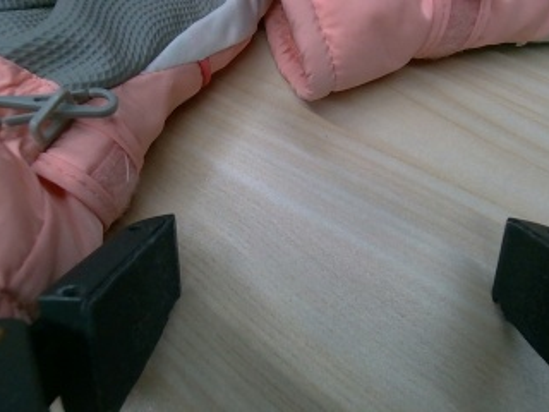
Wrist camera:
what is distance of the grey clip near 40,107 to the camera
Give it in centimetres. It's about 9.4 cm away.
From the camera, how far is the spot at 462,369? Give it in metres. It's 0.089 m away.
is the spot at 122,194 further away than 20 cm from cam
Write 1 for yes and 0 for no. 0
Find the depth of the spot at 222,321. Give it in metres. Looks like 0.099 m.
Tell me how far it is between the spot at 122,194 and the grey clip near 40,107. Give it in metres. Roughly 0.028 m in a straight line.
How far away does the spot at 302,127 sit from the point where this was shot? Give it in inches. Close to 5.0 in.
